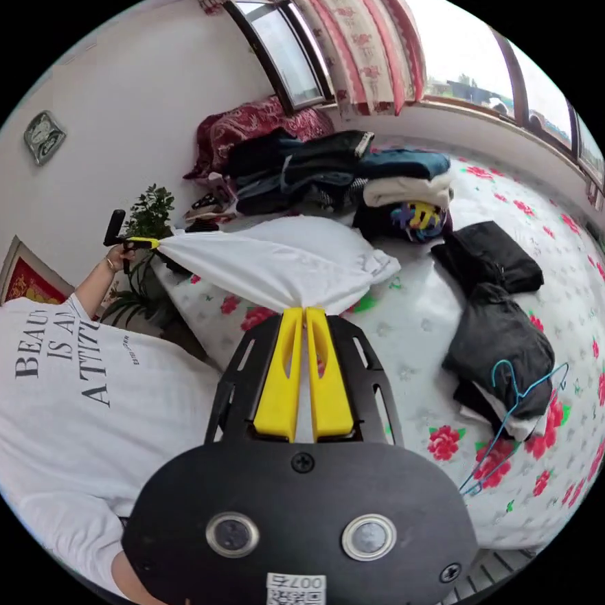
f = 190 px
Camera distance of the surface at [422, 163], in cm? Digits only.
39.7

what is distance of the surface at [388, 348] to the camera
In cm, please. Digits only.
45.1

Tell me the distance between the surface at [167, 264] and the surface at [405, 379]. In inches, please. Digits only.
47.3

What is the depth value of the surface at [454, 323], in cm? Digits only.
43.0

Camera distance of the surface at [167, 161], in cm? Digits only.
110.6

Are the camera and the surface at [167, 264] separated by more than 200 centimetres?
no

